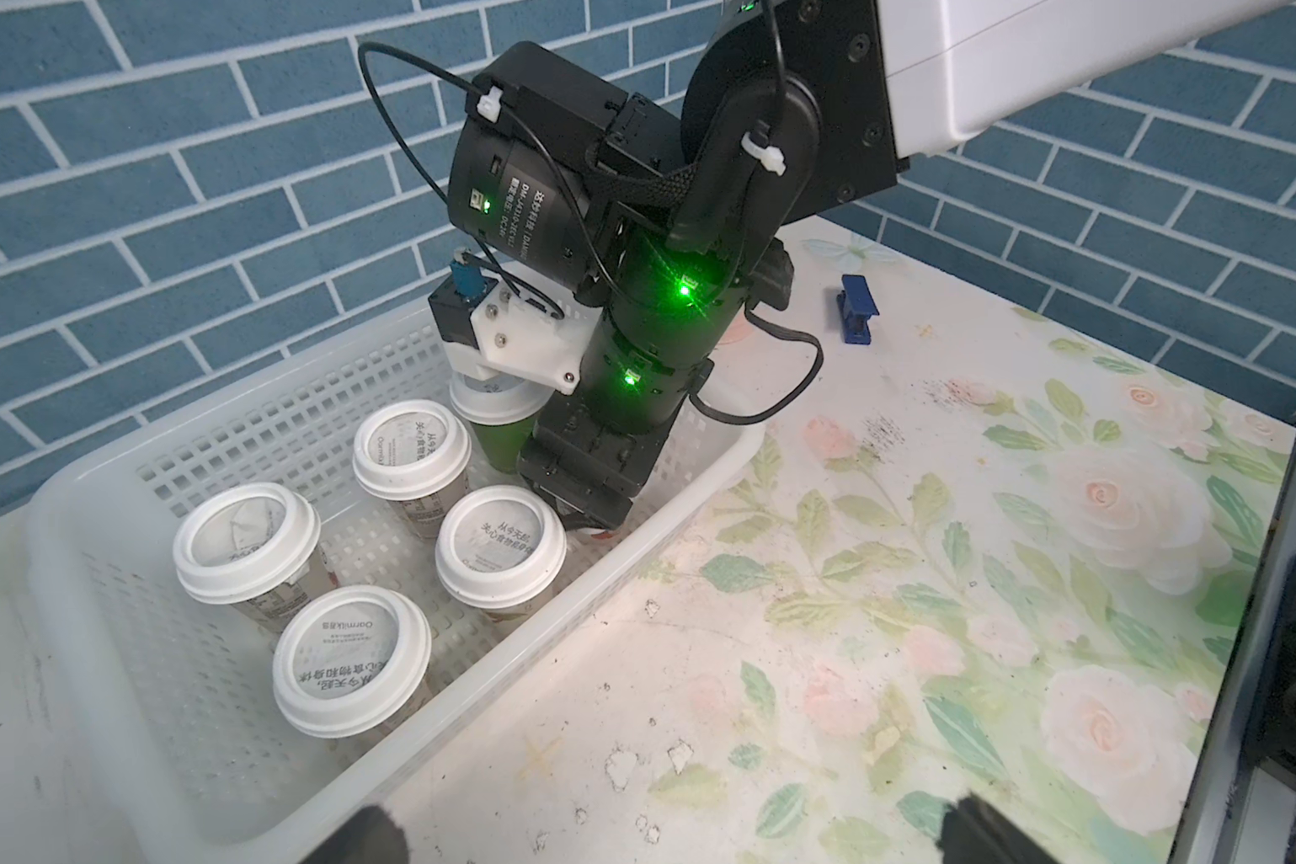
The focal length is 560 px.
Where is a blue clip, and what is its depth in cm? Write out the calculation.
Location: (853, 300)
Edge pixels: (852, 274), (864, 344)
Size in the image = √((864 − 852)² + (344 − 274)²) = 71 px
Real size ≈ 7.8 cm
Depth = focal length × real size ÷ size in the image = 560 × 7.8 ÷ 71 = 61.5 cm
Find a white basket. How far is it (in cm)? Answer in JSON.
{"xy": [230, 792], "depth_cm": 25.2}
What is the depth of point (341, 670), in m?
0.283
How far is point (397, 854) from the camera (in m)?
0.089
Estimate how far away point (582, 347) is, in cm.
29.6
